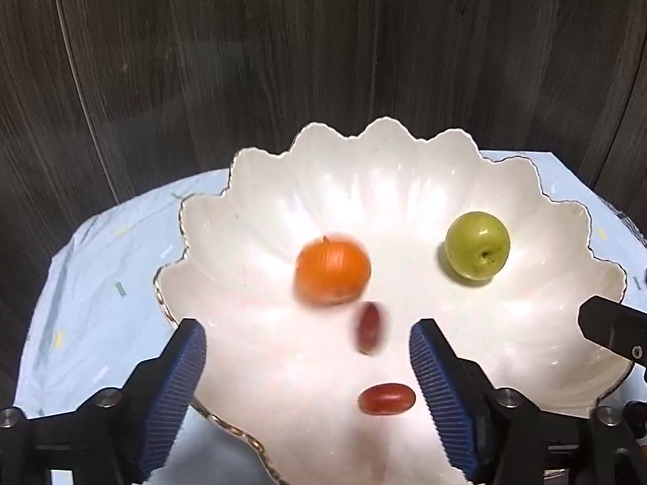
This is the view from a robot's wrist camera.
### If the large orange mandarin at (333,269) were slid to the white scalloped bowl at (286,376), which way would it move in the image, down or up?
down

### From this view, does the large orange mandarin at (333,269) appear narrower than 20 mm? Reply YES or NO.
NO

